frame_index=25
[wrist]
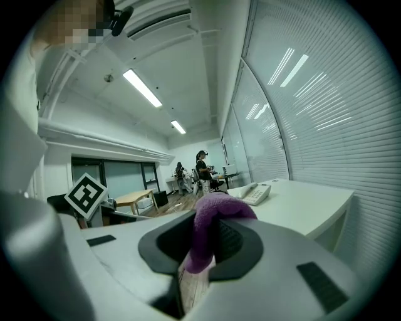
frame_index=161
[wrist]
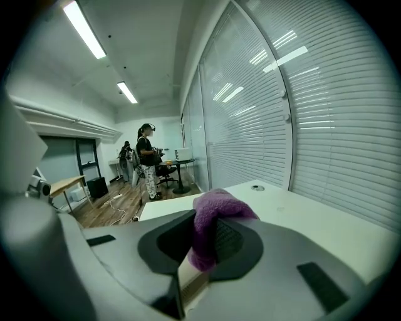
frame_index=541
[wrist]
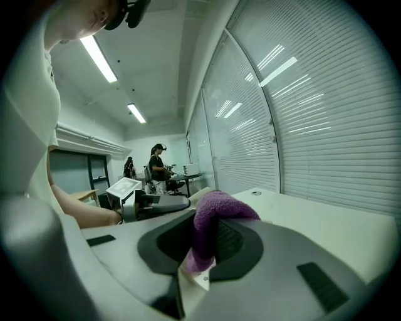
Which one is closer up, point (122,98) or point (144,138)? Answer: Point (122,98).
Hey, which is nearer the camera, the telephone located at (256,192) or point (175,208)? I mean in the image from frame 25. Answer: The telephone located at (256,192).
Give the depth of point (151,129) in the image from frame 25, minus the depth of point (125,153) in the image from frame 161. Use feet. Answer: 3.9 feet.
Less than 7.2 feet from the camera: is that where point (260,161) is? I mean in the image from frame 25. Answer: Yes.
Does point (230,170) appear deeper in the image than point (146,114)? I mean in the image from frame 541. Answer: No.
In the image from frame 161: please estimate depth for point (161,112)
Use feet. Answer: 12.4 feet.
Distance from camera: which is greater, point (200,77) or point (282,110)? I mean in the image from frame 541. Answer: Point (200,77).
